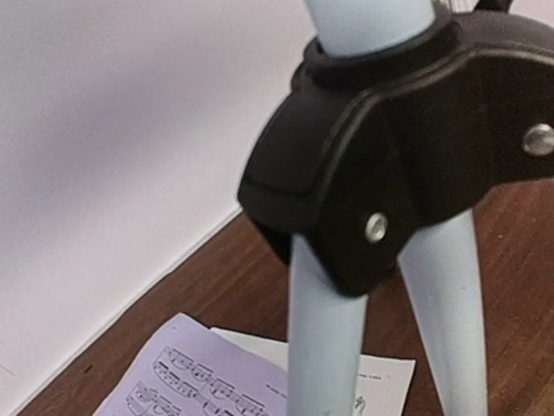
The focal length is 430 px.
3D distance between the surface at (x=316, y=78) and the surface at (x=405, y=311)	31.7 cm.
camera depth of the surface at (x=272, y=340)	37.6 cm.
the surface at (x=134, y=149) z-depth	47.9 cm.
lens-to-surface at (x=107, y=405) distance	39.4 cm.
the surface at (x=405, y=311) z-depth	34.3 cm.
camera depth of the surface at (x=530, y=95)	5.4 cm.
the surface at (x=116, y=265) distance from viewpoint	50.4 cm.
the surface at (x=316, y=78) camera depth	6.2 cm.
